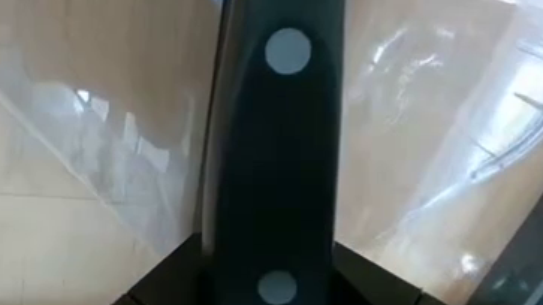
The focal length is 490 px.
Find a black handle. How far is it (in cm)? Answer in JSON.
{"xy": [275, 108], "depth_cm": 6.8}
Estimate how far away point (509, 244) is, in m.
0.21
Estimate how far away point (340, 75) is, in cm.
6.9
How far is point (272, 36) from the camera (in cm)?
6.6
